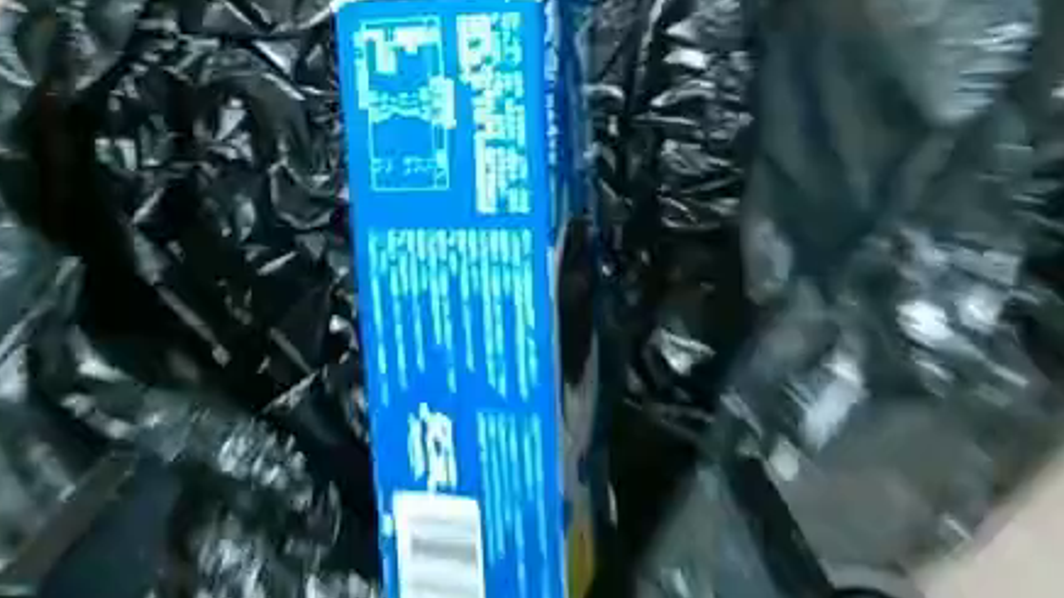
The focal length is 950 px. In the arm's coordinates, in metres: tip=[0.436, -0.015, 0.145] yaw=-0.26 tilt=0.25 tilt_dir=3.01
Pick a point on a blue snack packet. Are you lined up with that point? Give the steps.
Blue snack packet: pixel (462, 294)
Spot straight below the gripper: (549, 308)
Gap right in the picture ~ -0.022 m
Gap up in the picture ~ 0.001 m
Picture right, in the arm's axes = (cos(yaw), sin(yaw)) = (cos(-0.26), sin(-0.26)) = (0.966, -0.257)
Picture up, in the arm's axes = (-sin(yaw), cos(yaw)) = (0.257, 0.966)
Move = gap right * picture right + gap up * picture up = -0.022 * (0.966, -0.257) + 0.001 * (0.257, 0.966) = (-0.021, 0.007) m
Goal = tip + move = (0.436, -0.015) + (-0.021, 0.007) = (0.415, -0.008) m
Length of the move = sqrt((-0.021)**2 + 0.007**2) = 0.022 m
Lined up (within 0.02 m)? 0.022 >= 0.02, so no
